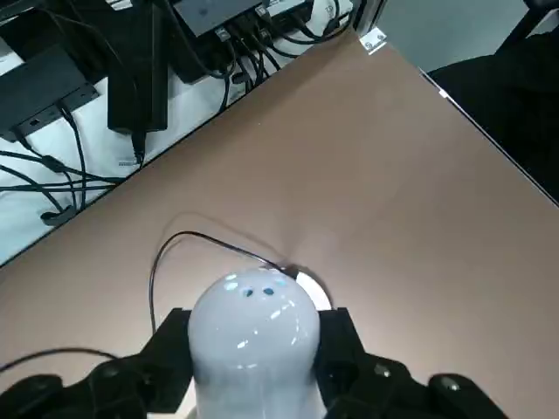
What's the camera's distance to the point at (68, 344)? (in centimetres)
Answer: about 44 cm
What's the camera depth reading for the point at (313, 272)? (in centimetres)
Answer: about 49 cm
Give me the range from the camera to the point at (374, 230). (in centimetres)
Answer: about 52 cm
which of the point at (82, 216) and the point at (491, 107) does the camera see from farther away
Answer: the point at (491, 107)
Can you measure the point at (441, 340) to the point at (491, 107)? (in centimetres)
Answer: about 63 cm
